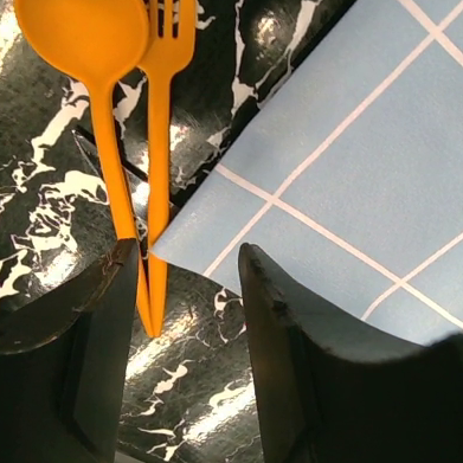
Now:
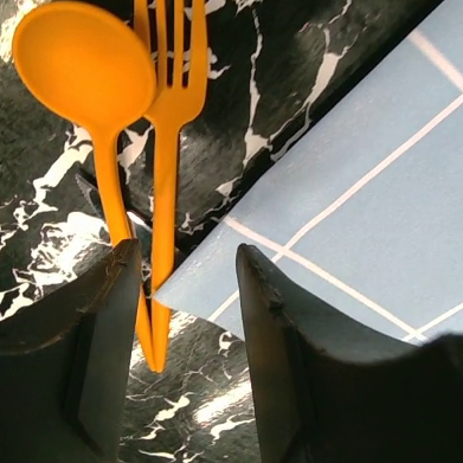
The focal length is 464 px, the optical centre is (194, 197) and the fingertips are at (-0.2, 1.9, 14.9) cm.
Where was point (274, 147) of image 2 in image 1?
[259, 95]
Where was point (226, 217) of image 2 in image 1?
[217, 166]
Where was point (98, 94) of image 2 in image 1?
[94, 43]
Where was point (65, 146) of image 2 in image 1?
[62, 102]
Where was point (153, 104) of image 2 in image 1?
[146, 55]
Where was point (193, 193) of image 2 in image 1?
[185, 145]
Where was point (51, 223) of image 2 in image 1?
[49, 183]
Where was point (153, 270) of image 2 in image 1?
[149, 226]
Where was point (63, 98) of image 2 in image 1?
[60, 51]
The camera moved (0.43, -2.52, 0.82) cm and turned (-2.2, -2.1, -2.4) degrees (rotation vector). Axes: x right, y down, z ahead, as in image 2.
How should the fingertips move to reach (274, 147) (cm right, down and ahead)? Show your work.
In image 1: (259, 95)
Lens distortion: small
Corrected for the turn = (259, 95) rotated by (2.2, 2.1, 2.4) degrees = (282, 79)
Parallax in y = 79 - 147 = -68 px
Pixels from centre = 79 - 197 = -118 px
Depth = (focal length * move down - pixels from centre * move ahead) / parallax = (464 * (-2.52) - (-118) * 0.82) / (-68) = (-1169.28 - (-96.76)) / (-68) = -1072.52 / (-68) = 15.8 cm
Right of the camera = (x - centre x) * depth / focal length = (274 - 194) * 15.8 / 464 = 2.7 cm
Down from the camera = (y - centre y) * depth / focal length = (147 - 197) * 15.8 / 464 = -1.7 cm
From the fingertips = (right, down, depth) - fingertips = (2.7, -1.7, 15.8) - (-0.2, 1.9, 14.9) = (2.9, -3.6, 0.9) cm
If I closed now, would that point be between the fingertips? no
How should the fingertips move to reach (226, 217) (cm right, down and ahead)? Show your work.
In image 1: (217, 166)
Lens distortion: small
Corrected for the turn = (217, 166) rotated by (2.2, 2.1, 2.4) degrees = (236, 149)
Parallax in y = 149 - 217 = -68 px
Pixels from centre = 149 - 197 = -48 px
Depth = (focal length * move down - pixels from centre * move ahead) / parallax = (464 * (-2.52) - (-48) * 0.82) / (-68) = (-1169.28 - (-39.36)) / (-68) = -1129.92 / (-68) = 16.6 cm
Right of the camera = (x - centre x) * depth / focal length = (226 - 194) * 16.6 / 464 = 1.1 cm
Down from the camera = (y - centre y) * depth / focal length = (217 - 197) * 16.6 / 464 = 0.7 cm
From the fingertips = (right, down, depth) - fingertips = (1.1, 0.7, 16.6) - (-0.2, 1.9, 14.9) = (1.3, -1.2, 1.7) cm
If I closed now, would that point be between the fingertips? no
